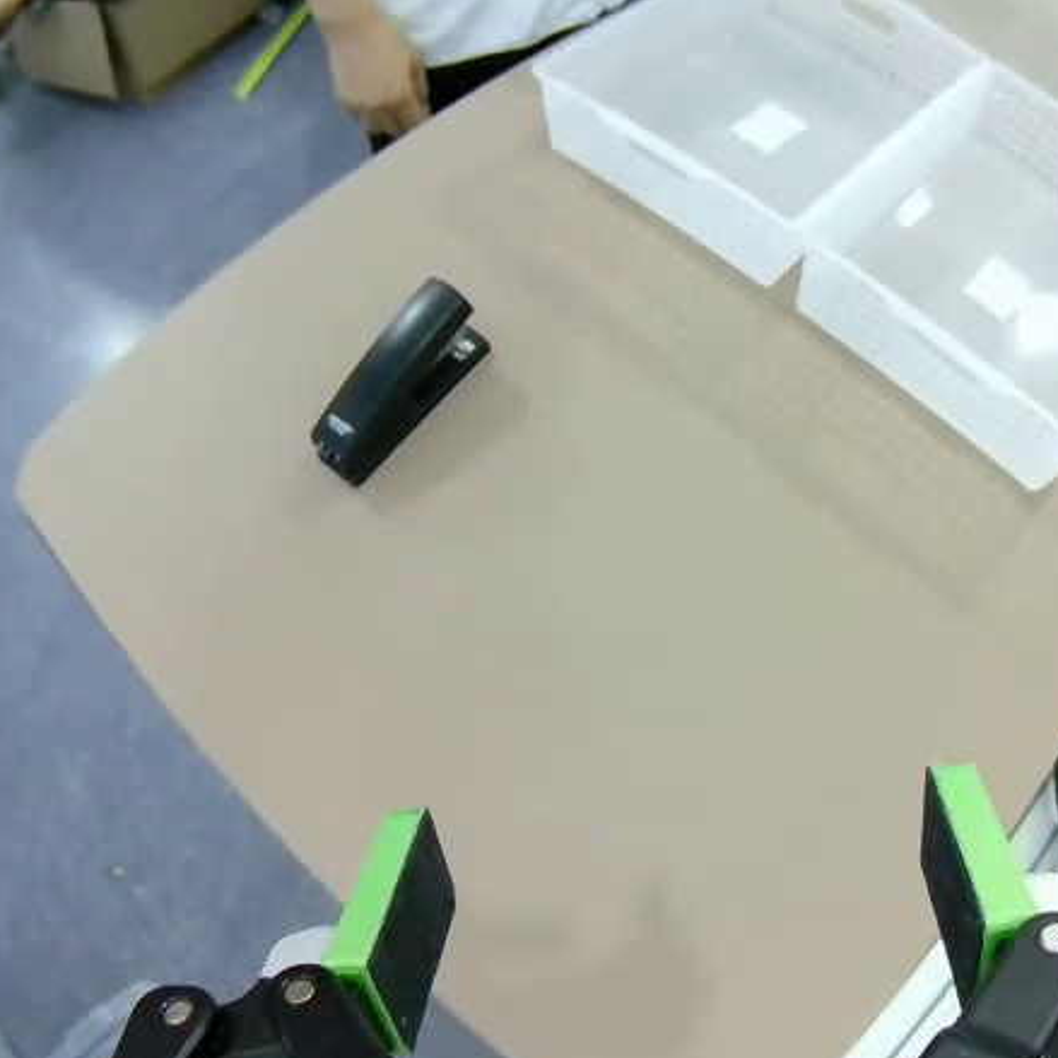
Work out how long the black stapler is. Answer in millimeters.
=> Estimated 117 mm.
